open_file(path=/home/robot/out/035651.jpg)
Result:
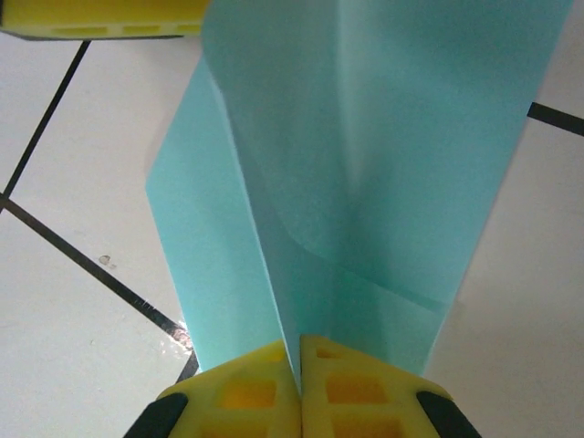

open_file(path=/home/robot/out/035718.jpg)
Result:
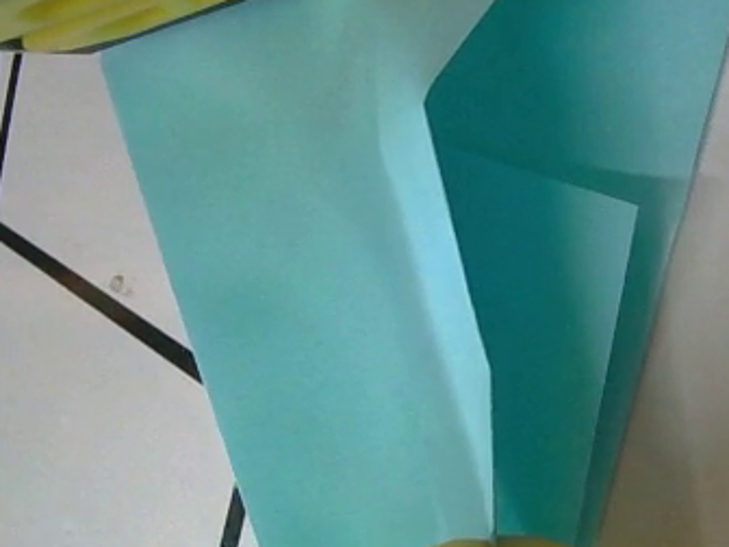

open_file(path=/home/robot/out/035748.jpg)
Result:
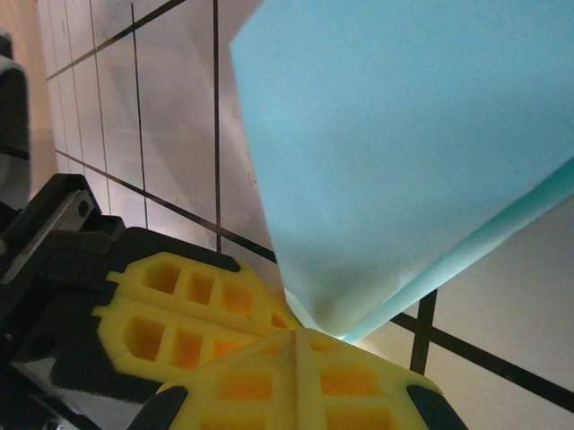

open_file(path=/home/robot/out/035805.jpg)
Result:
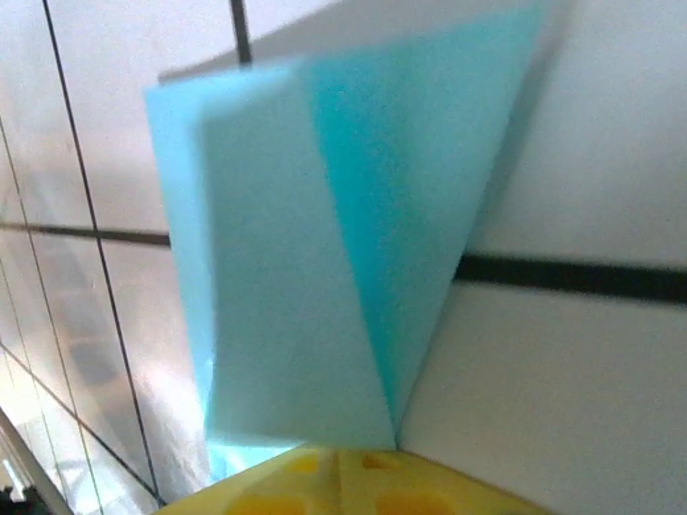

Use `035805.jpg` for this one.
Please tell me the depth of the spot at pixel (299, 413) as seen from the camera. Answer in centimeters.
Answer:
approximately 10.3 cm
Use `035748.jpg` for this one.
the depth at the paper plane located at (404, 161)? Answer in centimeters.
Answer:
approximately 8.1 cm
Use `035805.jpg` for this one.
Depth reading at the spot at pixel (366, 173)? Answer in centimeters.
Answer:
approximately 7.7 cm
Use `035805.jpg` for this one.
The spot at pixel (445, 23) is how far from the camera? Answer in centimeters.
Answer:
approximately 6.1 cm
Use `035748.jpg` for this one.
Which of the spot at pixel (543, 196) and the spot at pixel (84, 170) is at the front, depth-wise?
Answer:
the spot at pixel (543, 196)
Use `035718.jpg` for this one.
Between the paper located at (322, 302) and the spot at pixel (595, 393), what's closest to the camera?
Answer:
the spot at pixel (595, 393)
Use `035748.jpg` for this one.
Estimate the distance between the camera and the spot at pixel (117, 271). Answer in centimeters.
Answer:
approximately 10.3 cm
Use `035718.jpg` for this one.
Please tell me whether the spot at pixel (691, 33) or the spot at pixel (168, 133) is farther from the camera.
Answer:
the spot at pixel (168, 133)
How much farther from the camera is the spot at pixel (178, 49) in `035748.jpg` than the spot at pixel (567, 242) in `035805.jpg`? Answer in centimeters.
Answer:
10.9 cm
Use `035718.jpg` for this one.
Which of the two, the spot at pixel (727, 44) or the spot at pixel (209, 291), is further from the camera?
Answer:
the spot at pixel (209, 291)
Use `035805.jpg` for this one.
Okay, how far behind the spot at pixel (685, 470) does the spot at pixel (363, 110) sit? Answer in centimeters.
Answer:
approximately 2.1 cm
